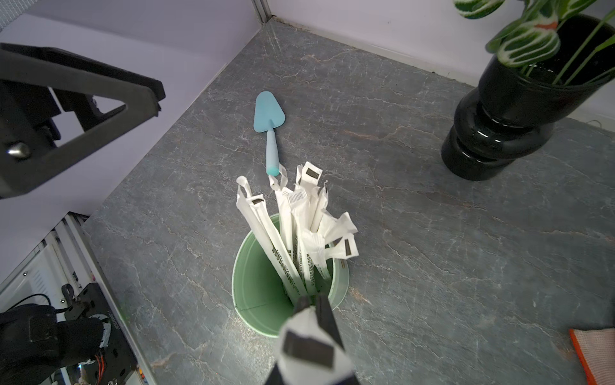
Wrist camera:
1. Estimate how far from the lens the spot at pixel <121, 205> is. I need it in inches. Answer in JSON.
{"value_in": 19.7}
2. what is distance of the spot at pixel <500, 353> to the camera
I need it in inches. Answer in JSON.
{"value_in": 10.3}
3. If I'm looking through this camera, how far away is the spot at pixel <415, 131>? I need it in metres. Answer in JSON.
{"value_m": 0.393}
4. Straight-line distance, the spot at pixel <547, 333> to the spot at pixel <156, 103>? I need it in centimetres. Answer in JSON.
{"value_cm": 45.2}
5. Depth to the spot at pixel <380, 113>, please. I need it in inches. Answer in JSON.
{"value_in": 16.7}
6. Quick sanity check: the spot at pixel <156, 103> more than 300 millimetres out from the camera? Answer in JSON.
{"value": false}
